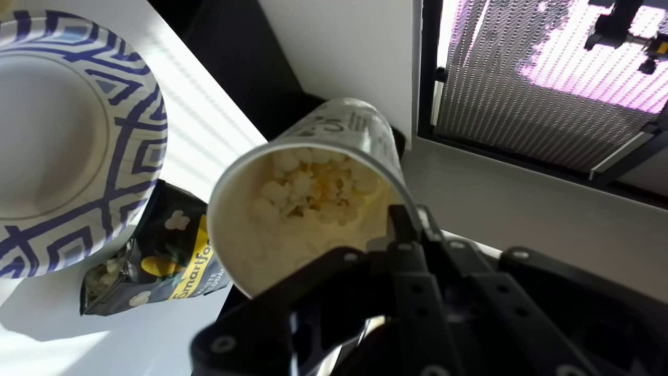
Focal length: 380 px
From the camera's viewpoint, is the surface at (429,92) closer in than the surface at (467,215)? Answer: Yes.
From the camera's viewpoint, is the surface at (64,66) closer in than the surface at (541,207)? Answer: Yes.
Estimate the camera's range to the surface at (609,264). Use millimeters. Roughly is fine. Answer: 951
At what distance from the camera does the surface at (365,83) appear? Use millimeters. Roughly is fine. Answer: 892
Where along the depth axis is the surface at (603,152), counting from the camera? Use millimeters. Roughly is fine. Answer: 871
